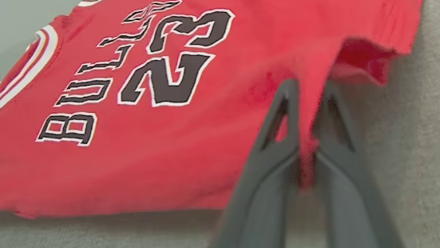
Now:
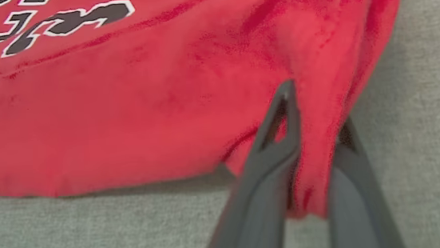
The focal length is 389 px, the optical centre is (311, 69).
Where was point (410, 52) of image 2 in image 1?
[411, 160]
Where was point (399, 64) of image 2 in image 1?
[403, 172]
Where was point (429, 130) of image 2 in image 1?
[433, 235]
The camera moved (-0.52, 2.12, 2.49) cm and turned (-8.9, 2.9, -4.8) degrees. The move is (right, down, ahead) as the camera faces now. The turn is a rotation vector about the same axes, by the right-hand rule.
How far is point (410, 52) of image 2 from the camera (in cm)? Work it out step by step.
Same point in image 1: (411, 160)
Lens distortion: small
With the camera's turn undone = (411, 160) rotated by (8.9, -2.9, 4.8) degrees = (383, 104)
Disparity in y = 104 - 52 = 52 px
Pixels from centre = 104 - 69 = 35 px
Depth = (focal length * move down - pixels from centre * move ahead) / disparity = (389 * 2.12 - 35 * 2.49) / 52 = (824.68 - 87.15) / 52 = 737.53 / 52 = 14.2 cm
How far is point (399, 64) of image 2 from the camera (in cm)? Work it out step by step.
Same point in image 1: (403, 172)
Lens distortion: small
With the camera's turn undone = (403, 172) rotated by (8.9, -2.9, 4.8) degrees = (374, 115)
Disparity in y = 115 - 64 = 51 px
Pixels from centre = 115 - 69 = 46 px
Depth = (focal length * move down - pixels from centre * move ahead) / disparity = (389 * 2.12 - 46 * 2.49) / 51 = (824.68 - 114.54) / 51 = 710.14 / 51 = 13.9 cm
